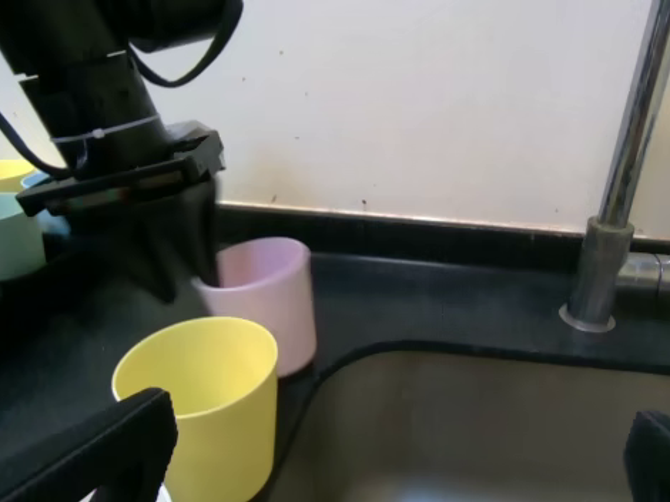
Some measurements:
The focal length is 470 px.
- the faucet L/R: right
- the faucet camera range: 14 in
